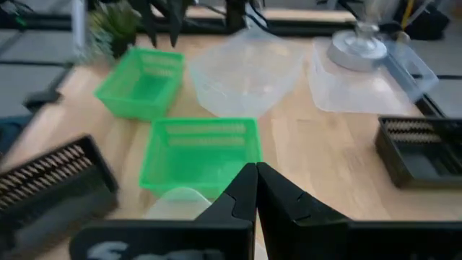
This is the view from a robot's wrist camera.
Q: Which way should the end effector shift to line up with the black basket at 58,191, left or right?
A: left
Q: Where's the green basket at 201,149 relative to the claw, left or right?
A: left
Q: How much should the hand move up or down, in its own frame, to line up with the black basket at 58,191 (cm)? Just the number. Positive means up.
A: -13.2
